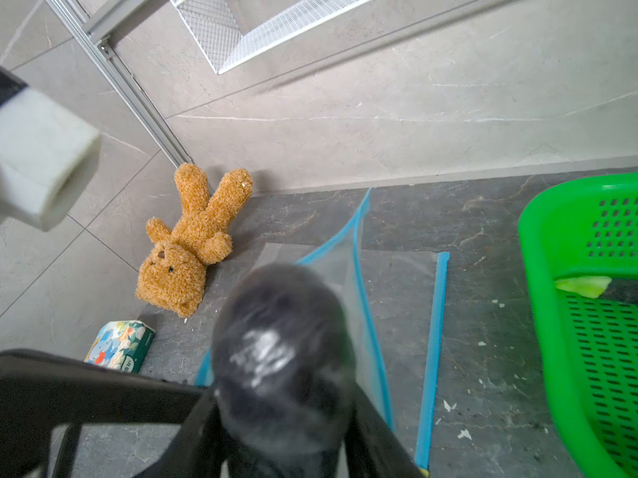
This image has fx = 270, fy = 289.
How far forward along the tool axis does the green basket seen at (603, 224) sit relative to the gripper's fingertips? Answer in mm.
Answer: 186 millimeters
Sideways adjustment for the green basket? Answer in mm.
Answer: Right: 314 millimeters
